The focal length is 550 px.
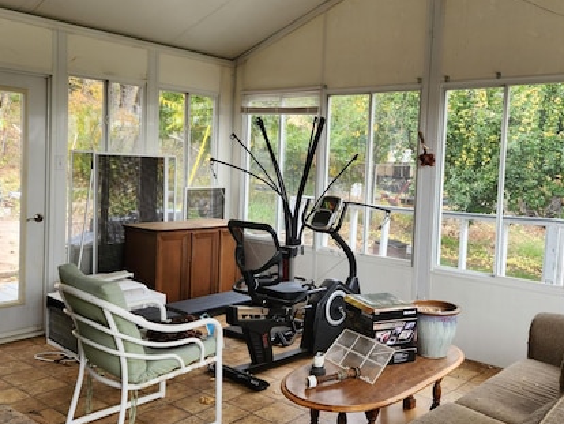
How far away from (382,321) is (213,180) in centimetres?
370

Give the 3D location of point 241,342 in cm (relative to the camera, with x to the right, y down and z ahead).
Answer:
(-34, 115, 492)

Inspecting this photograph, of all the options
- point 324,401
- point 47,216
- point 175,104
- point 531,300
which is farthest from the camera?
point 175,104

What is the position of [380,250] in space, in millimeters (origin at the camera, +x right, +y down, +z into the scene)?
(938, 359, 5113)

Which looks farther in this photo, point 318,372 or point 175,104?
point 175,104

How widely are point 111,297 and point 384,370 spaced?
1.47 meters

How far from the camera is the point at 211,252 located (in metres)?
5.74

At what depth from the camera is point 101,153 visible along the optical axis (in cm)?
522

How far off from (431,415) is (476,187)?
2.49 meters

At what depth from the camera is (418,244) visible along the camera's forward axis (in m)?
4.75

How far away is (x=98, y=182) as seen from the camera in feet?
17.1

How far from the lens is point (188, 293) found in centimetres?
559

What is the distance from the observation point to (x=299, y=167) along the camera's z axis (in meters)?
5.83

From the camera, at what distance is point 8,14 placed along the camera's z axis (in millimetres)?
4545

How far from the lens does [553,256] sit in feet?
13.2

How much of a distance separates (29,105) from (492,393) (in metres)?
4.18

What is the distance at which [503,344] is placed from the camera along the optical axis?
4252 millimetres

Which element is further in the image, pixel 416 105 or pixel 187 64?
pixel 187 64

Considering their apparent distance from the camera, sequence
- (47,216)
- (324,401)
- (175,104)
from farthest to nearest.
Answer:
(175,104) → (47,216) → (324,401)

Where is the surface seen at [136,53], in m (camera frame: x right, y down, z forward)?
(-1.40, -1.54, 5.44)

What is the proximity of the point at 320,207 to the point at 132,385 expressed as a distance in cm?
215

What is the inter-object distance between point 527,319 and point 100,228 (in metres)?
3.85

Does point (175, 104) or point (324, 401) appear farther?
point (175, 104)
